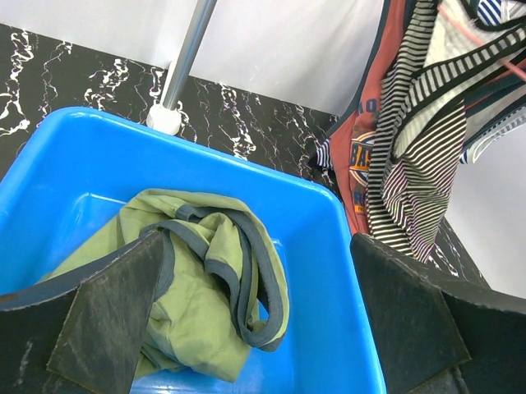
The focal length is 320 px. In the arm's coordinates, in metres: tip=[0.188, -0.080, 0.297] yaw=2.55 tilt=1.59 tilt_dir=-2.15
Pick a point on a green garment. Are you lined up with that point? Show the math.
Green garment: at (222, 264)
Going straight down, the gripper lands at: (148, 372)
Offset right in the image ≈ 0.046 m
Offset up in the image ≈ 0.105 m
Image right, in the arm's axes = (cos(yaw), sin(yaw)) = (cos(2.55), sin(2.55)) = (-0.830, 0.558)
Image up, in the arm's axes = (-sin(yaw), cos(yaw)) = (-0.558, -0.830)
Move = offset right × image right + offset up × image up = 0.046 × (-0.830, 0.558) + 0.105 × (-0.558, -0.830) = (-0.097, -0.061) m
Goal = tip + move = (0.188, -0.080) + (-0.097, -0.061) = (0.091, -0.141) m
Distance to move = √((-0.097)² + (-0.061)²) = 0.115 m
Lined up (within 0.02 m)? 0.115 ≥ 0.02, so no
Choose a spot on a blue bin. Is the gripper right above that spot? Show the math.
Blue bin: at (88, 159)
Going straight down, the gripper lands at: (148, 372)
Offset right in the image ≈ -0.136 m
Offset up in the image ≈ 0.213 m
Image right, in the arm's axes = (cos(yaw), sin(yaw)) = (cos(2.55), sin(2.55)) = (-0.830, 0.558)
Image up, in the arm's axes = (-sin(yaw), cos(yaw)) = (-0.558, -0.830)
Move = offset right × image right + offset up × image up = -0.136 × (-0.830, 0.558) + 0.213 × (-0.558, -0.830) = (-0.006, -0.253) m
Goal = tip + move = (0.188, -0.080) + (-0.006, -0.253) = (0.182, -0.333) m
Distance to move = √((-0.006)² + (-0.253)²) = 0.253 m
Lined up (within 0.02 m)? 0.253 ≥ 0.02, so no
